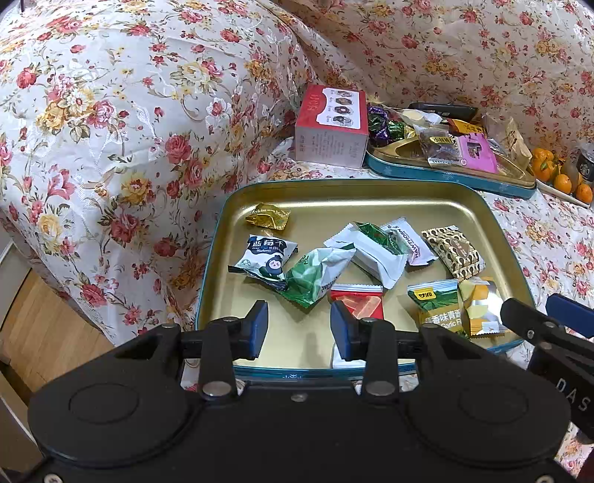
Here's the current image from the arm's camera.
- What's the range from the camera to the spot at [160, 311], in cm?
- 22.4 cm
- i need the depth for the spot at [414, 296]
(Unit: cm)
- 22.7 cm
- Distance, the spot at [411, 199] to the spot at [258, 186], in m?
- 0.189 m
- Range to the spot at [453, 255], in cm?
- 25.4 cm
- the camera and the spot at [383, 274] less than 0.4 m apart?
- yep
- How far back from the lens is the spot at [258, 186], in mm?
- 315 mm
